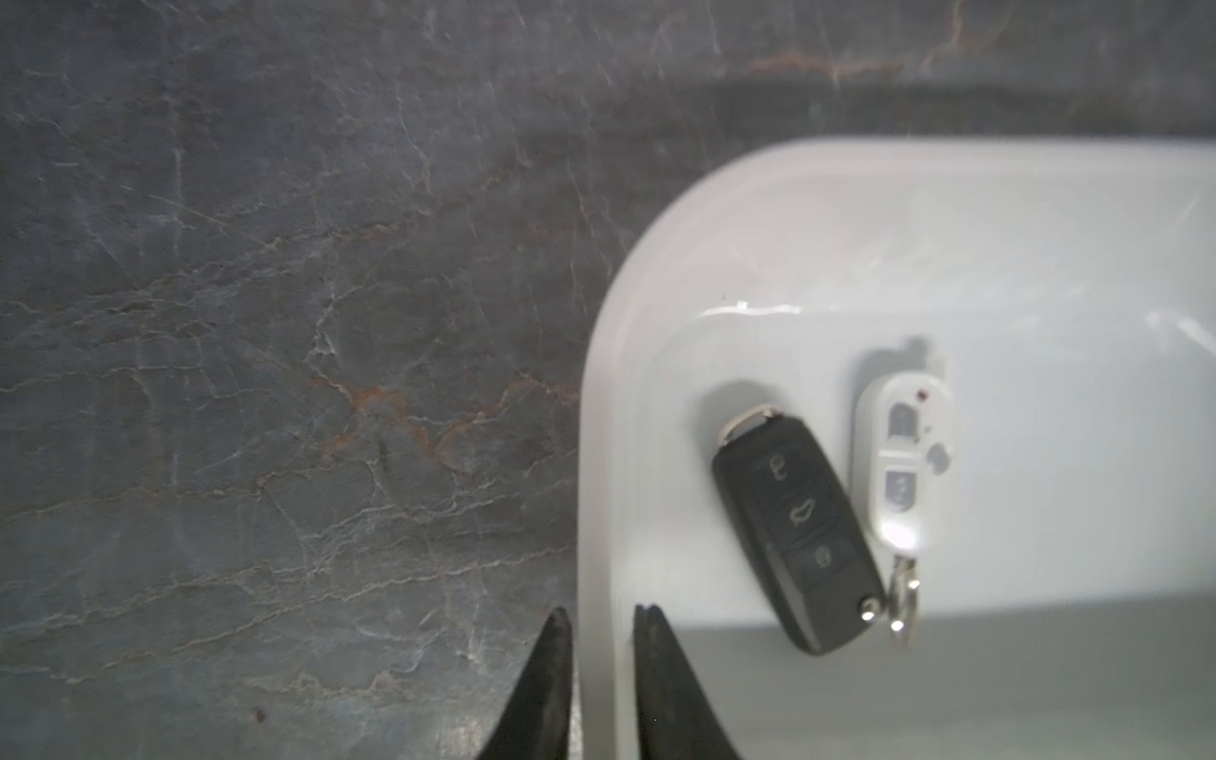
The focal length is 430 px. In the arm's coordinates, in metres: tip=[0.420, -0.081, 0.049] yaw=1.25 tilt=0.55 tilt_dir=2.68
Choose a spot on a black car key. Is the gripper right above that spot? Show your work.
Black car key: at (779, 484)
Spot straight below the gripper: (603, 624)
Offset right in the picture ~ 0.055 m
Offset up in the picture ~ 0.024 m
Picture right, in the arm's axes = (cos(yaw), sin(yaw)) = (cos(1.25), sin(1.25)) = (0.315, 0.949)
Picture up, in the arm's axes = (-sin(yaw), cos(yaw)) = (-0.949, 0.315)
Move = offset right * picture right + offset up * picture up = 0.055 * (0.315, 0.949) + 0.024 * (-0.949, 0.315) = (-0.005, 0.060) m
Target = tip + move = (0.420, -0.081) + (-0.005, 0.060) = (0.415, -0.021) m
Distance to move = sqrt((-0.005)**2 + 0.060**2) = 0.060 m
Lined up (within 0.02 m)? 0.060 >= 0.02, so no
